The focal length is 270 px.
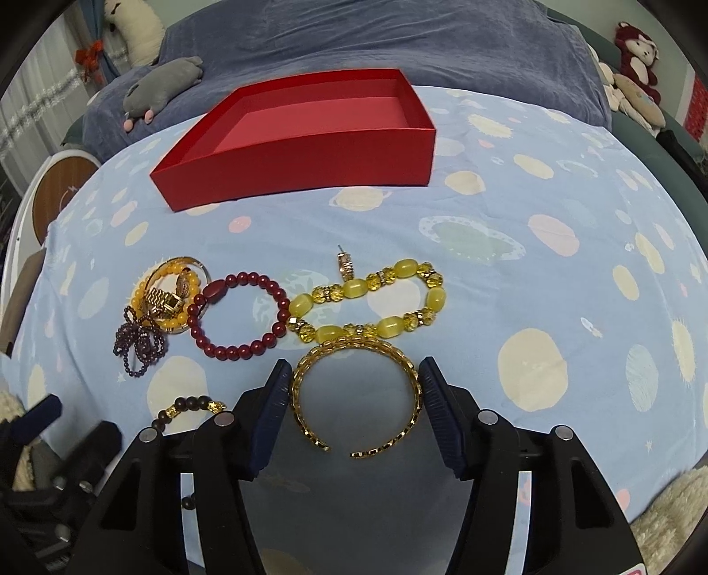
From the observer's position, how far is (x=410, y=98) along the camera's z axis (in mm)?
229

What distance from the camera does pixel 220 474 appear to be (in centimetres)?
5.1

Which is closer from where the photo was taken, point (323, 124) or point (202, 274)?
point (202, 274)

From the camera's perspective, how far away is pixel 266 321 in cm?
14.6

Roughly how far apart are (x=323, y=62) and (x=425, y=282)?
938 millimetres

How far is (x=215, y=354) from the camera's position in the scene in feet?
0.438

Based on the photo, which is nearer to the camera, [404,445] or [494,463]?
[494,463]

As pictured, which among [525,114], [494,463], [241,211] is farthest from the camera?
[525,114]

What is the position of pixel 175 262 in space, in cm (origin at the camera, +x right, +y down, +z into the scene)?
(-13.5, -2.6, 17.3)

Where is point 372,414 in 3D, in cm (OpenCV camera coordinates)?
(0.8, 5.3, 11.8)

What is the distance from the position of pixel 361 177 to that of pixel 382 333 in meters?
0.124

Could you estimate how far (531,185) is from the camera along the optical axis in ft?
0.645

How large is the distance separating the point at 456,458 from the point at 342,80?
0.421 meters

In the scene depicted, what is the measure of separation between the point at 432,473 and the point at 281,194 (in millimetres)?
213

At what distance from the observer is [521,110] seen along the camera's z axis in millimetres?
310

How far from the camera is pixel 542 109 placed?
326 mm

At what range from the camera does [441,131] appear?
251mm
